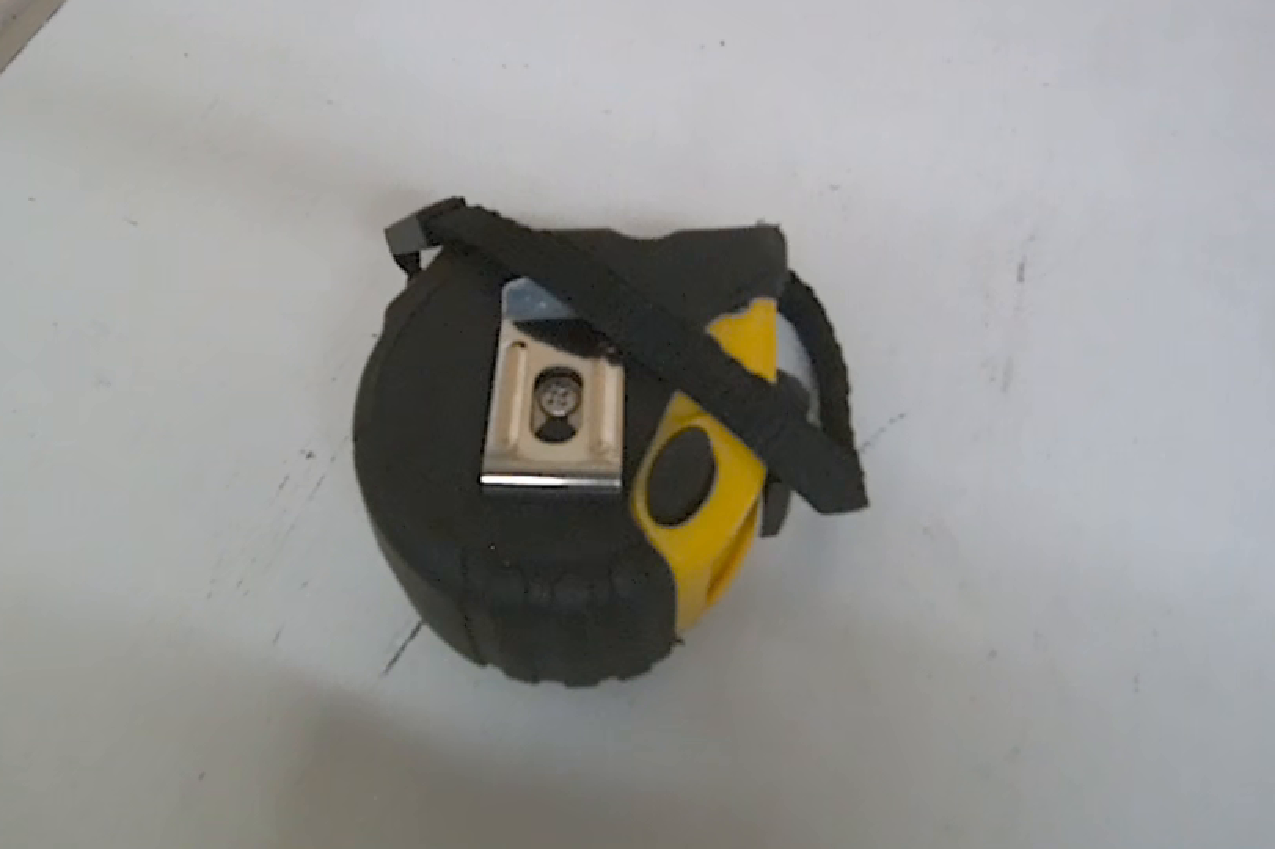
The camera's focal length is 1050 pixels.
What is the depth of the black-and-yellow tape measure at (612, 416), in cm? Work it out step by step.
True size: about 6.3 cm
Edge pixels: (592, 681), (627, 236)
Apparent size = sqrt((627 - 592)^2 + (681 - 236)^2) = 446 px
Depth = focal length * true size / apparent size = 1050 * 6.3 / 446 = 14.8 cm
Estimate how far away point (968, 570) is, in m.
0.164
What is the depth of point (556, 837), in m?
0.148
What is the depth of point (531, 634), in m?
0.145
